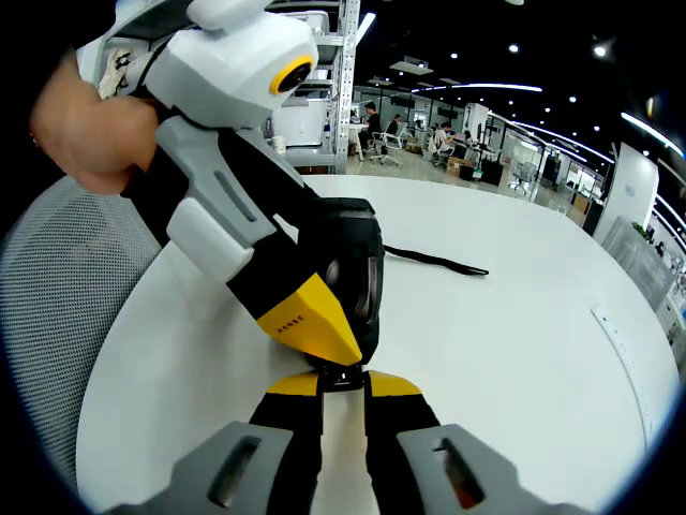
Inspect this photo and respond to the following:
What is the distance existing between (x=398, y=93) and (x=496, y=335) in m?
6.50

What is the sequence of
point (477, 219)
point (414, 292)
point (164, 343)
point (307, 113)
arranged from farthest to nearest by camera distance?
point (307, 113), point (477, 219), point (414, 292), point (164, 343)

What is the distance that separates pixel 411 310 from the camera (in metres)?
0.18

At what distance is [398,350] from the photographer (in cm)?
14.7

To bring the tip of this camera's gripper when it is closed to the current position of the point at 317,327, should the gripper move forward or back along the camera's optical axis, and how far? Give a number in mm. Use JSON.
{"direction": "back", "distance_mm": 35}

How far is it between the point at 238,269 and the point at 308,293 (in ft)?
0.09

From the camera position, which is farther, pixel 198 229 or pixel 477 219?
pixel 477 219

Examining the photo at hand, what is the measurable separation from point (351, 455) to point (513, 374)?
132 millimetres

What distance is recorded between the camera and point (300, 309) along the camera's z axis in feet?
0.28

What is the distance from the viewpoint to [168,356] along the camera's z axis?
11.8 centimetres

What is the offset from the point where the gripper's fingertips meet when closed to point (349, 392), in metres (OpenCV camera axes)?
(-0.002, 0.014, -0.005)

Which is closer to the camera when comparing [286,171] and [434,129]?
[286,171]

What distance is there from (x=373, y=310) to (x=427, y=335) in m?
0.07

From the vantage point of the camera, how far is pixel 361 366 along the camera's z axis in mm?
123

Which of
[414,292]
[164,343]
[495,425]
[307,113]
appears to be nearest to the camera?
[495,425]

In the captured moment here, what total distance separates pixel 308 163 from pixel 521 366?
955 millimetres

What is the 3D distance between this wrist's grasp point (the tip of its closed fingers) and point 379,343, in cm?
3.2

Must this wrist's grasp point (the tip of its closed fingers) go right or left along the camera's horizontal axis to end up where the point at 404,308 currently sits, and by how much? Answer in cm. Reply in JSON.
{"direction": "right", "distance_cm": 4.3}

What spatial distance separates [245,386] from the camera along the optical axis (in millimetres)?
116

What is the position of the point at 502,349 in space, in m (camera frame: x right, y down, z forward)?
(0.127, 0.069, 0.144)

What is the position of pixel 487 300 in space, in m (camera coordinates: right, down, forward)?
(0.137, 0.036, 0.190)

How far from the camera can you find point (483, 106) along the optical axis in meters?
4.06

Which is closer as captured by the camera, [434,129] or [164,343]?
[164,343]

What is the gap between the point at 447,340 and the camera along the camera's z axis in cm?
15.4

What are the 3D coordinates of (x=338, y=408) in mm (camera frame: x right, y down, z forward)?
(-5, 83, 112)

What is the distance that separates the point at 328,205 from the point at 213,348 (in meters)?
0.12

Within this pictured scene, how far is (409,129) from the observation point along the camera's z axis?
4873mm
